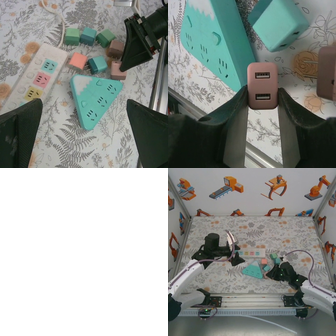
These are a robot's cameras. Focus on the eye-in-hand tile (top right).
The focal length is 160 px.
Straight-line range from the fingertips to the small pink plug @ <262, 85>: 0.7 inches.
